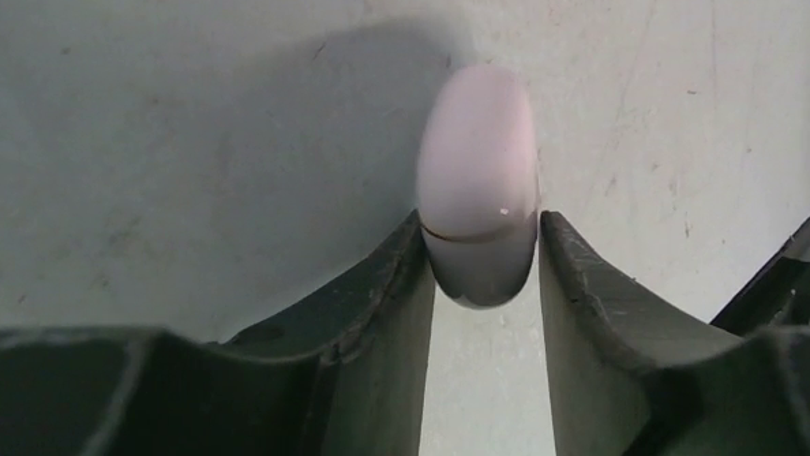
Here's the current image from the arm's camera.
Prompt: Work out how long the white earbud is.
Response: It measures roughly 5.3 centimetres.

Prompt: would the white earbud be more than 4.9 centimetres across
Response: No.

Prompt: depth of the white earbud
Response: 11.4 centimetres.

